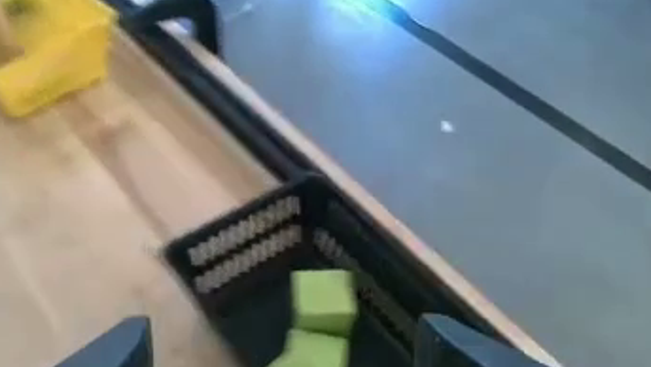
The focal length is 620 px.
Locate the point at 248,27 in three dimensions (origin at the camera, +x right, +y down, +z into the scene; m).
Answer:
(-0.272, -0.539, 2.169)

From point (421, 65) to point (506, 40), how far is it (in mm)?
353

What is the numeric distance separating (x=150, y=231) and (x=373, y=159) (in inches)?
55.25

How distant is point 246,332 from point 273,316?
19 mm

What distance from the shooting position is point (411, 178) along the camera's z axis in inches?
68.68

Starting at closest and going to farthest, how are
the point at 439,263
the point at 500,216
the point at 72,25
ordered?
the point at 439,263 < the point at 72,25 < the point at 500,216

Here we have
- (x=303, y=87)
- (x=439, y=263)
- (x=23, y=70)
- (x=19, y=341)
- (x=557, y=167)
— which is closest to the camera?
(x=19, y=341)

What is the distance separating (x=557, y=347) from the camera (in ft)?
4.698

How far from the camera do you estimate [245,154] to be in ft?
1.520

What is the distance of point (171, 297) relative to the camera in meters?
0.369

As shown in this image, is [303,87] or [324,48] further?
[324,48]

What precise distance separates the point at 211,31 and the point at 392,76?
1530mm

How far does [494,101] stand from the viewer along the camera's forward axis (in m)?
2.016

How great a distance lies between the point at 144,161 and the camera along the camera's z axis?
447 mm

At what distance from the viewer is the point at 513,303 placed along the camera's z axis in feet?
4.919

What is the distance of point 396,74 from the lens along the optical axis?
2.061 m

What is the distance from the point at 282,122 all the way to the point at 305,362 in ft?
0.693

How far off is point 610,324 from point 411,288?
4.315ft

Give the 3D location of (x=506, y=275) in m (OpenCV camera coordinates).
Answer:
(0.432, 0.226, 1.554)

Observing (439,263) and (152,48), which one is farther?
(152,48)

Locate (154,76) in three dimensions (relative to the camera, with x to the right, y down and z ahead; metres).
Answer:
(-0.146, -0.091, 0.518)

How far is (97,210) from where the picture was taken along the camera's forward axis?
0.409 metres

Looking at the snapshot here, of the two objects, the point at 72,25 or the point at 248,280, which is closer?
the point at 248,280
